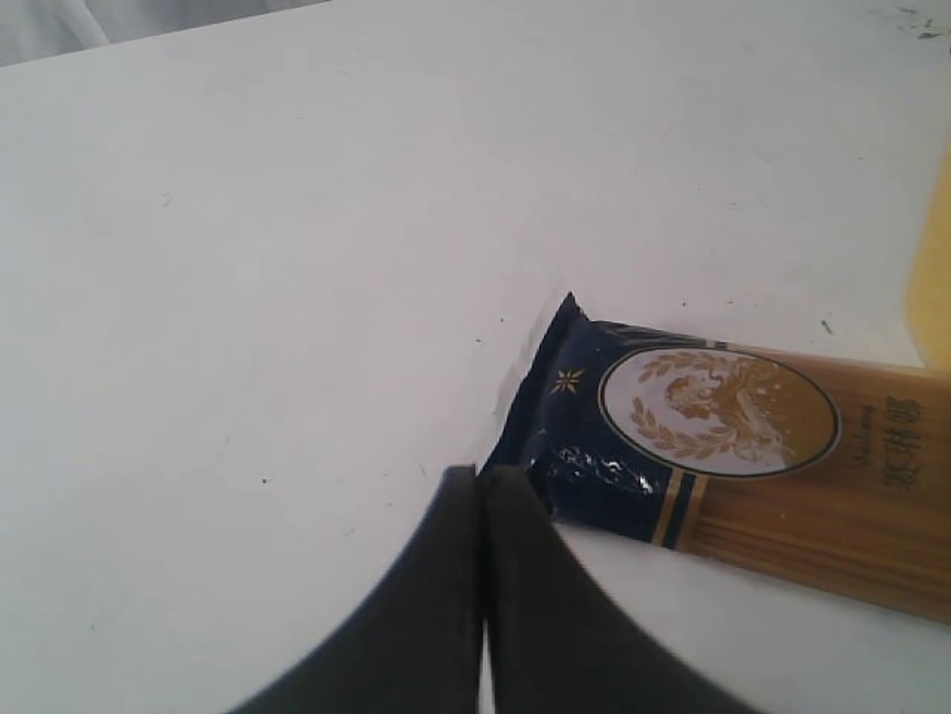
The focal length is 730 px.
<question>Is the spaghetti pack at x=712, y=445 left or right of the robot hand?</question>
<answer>Right</answer>
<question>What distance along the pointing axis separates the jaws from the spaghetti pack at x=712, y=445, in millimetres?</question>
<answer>Approximately 99mm</answer>
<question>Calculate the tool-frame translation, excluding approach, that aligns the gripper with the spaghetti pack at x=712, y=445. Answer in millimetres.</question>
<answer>72mm to the right / 43mm down</answer>
